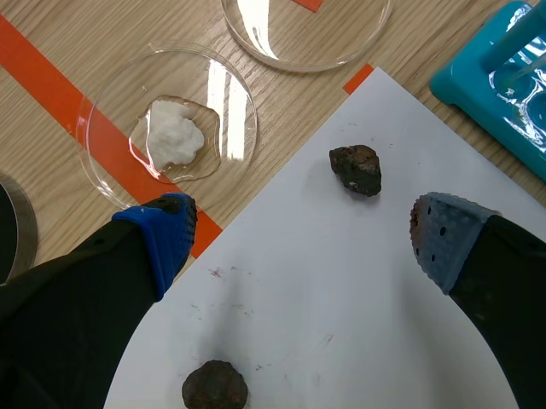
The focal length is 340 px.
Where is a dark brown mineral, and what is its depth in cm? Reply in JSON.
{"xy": [215, 387], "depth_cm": 14.4}
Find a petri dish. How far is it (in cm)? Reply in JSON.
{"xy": [291, 37], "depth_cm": 17.8}
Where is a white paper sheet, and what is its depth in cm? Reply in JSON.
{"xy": [311, 294], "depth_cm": 16.4}
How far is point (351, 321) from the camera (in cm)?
16.2
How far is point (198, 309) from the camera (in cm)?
16.5
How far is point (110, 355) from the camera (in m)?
0.081
